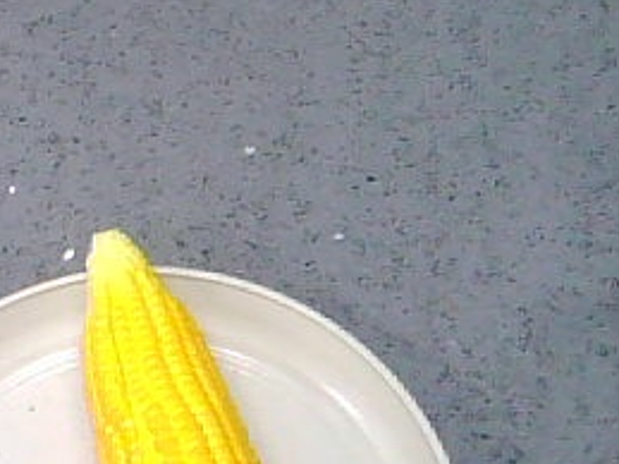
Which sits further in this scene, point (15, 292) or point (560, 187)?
point (560, 187)

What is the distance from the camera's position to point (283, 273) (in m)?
0.438

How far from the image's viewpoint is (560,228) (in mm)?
460

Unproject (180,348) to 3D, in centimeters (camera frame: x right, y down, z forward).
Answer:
(-3.9, 3.6, 36.0)

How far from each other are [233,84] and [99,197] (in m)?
0.078

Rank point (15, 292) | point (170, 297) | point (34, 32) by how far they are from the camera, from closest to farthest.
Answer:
point (170, 297), point (15, 292), point (34, 32)

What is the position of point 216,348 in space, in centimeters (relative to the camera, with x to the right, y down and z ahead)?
(-3.2, 4.0, 40.4)

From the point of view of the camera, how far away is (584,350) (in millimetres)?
431

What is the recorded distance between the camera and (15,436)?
380mm

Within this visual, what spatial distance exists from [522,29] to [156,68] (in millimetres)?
155

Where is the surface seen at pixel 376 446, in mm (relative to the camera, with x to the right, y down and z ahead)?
(21, 69, 384)

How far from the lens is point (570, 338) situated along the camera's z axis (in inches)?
17.04

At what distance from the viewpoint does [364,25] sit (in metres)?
0.514

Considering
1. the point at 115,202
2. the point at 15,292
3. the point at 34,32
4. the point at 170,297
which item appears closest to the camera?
the point at 170,297

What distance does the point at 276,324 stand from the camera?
40.2cm

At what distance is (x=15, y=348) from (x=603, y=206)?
0.227 meters

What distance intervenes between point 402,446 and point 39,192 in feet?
0.561

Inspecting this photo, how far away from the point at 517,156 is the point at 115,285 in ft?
0.598

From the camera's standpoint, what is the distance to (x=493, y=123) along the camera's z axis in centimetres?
48.7

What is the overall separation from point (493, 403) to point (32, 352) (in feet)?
0.520

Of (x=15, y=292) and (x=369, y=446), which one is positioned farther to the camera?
(x=15, y=292)

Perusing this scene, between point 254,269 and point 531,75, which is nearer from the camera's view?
point 254,269

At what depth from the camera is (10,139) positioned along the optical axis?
18.24 inches
